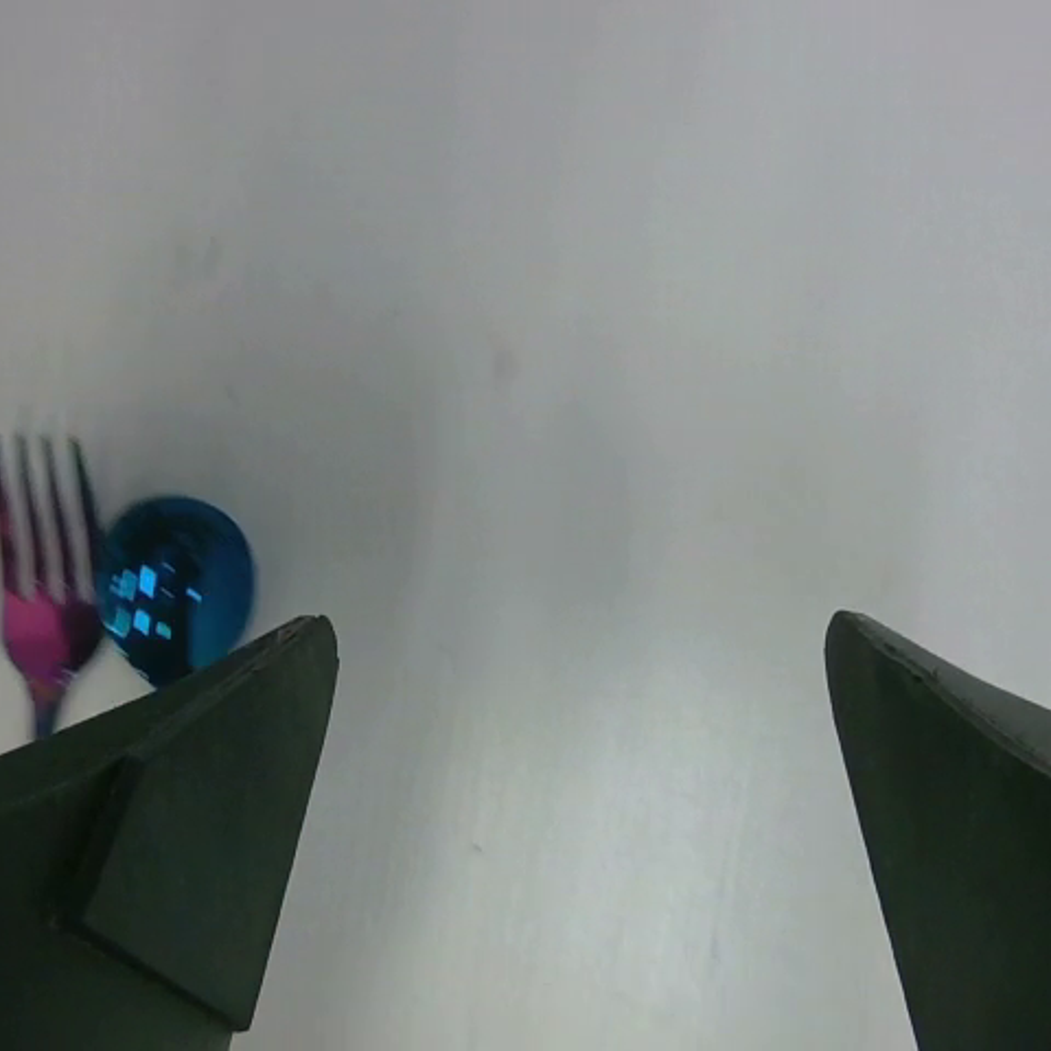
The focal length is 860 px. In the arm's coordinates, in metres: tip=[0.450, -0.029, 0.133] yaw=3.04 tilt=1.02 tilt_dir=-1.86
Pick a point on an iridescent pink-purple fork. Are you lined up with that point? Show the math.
Iridescent pink-purple fork: at (51, 633)
Spot straight below the gripper: (479, 633)
Gap right in the image ≈ -0.114 m
Gap up in the image ≈ 0.000 m
Image right, in the arm's axes = (cos(yaw), sin(yaw)) = (cos(3.04), sin(3.04)) = (-0.995, 0.101)
Image up, in the arm's axes = (-sin(yaw), cos(yaw)) = (-0.101, -0.995)
Move = gap right × image right + gap up × image up = -0.114 × (-0.995, 0.101) + 0.000 × (-0.101, -0.995) = (0.113, -0.012) m
Goal = tip + move = (0.450, -0.029) + (0.113, -0.012) = (0.563, -0.041) m
Length of the move = √(0.113² + (-0.012)²) = 0.114 m
Lined up (within 0.02 m)? 0.114 ≥ 0.02, so no
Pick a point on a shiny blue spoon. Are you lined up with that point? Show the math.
Shiny blue spoon: at (178, 563)
Spot straight below the gripper: (479, 633)
Gap right in the image ≈ -0.079 m
Gap up in the image ≈ 0.017 m
Image right, in the arm's axes = (cos(yaw), sin(yaw)) = (cos(3.04), sin(3.04)) = (-0.995, 0.101)
Image up, in the arm's axes = (-sin(yaw), cos(yaw)) = (-0.101, -0.995)
Move = gap right × image right + gap up × image up = -0.079 × (-0.995, 0.101) + 0.017 × (-0.101, -0.995) = (0.077, -0.025) m
Goal = tip + move = (0.450, -0.029) + (0.077, -0.025) = (0.527, -0.054) m
Length of the move = √(0.077² + (-0.025)²) = 0.081 m
Lined up (within 0.02 m)? 0.081 ≥ 0.02, so no
